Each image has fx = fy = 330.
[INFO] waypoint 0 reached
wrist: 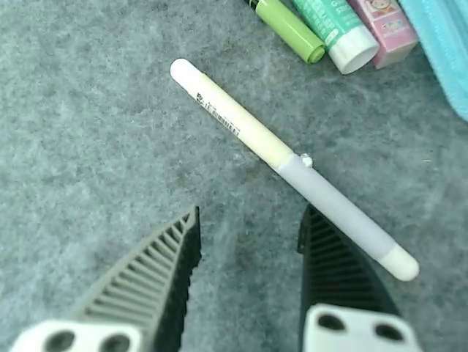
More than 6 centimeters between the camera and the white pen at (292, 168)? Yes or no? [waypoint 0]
Yes

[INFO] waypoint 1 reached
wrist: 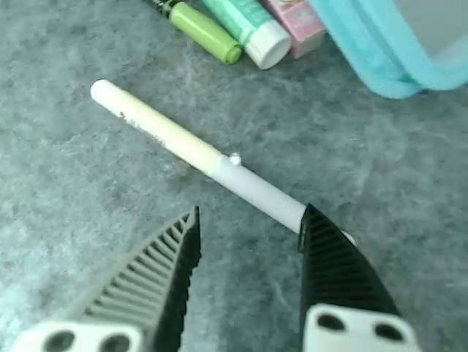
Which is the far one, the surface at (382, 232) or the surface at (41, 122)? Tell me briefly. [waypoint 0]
The surface at (41, 122) sits farther back.

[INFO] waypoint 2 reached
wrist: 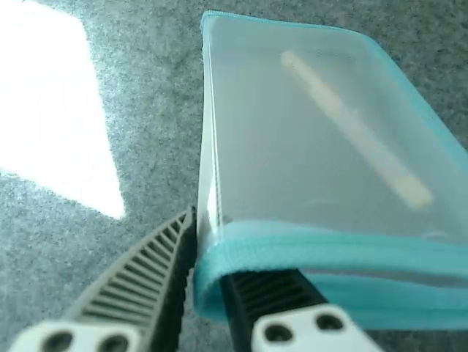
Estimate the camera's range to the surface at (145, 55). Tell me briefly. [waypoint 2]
24.3 centimeters or so.

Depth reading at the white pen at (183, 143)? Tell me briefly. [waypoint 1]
Maybe 15.2 centimeters.

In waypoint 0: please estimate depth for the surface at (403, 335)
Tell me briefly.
Approximately 7.2 centimeters.

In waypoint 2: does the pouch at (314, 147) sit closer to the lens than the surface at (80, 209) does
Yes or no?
Yes

